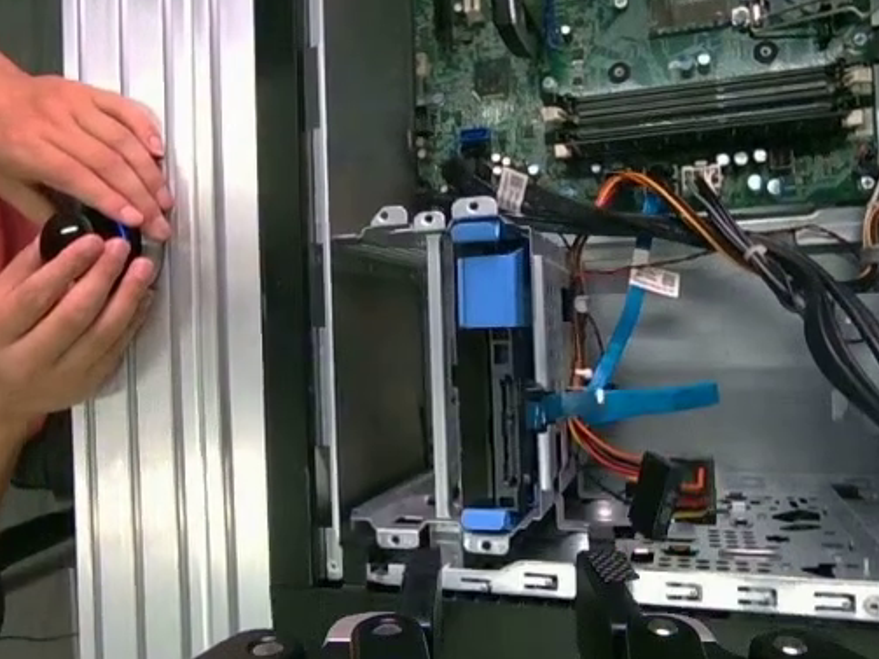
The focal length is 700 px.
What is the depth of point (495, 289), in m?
0.257
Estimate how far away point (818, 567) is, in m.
0.254
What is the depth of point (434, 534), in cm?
26.5
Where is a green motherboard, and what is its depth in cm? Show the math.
Position in the image: (699, 16)
Endpoints: (416, 48), (878, 48)
Apparent size = 878 - 416 = 462 px
Real size: about 25.2 cm
Depth = focal length * real size / apparent size = 700 * 25.2 / 462 = 38.2 cm
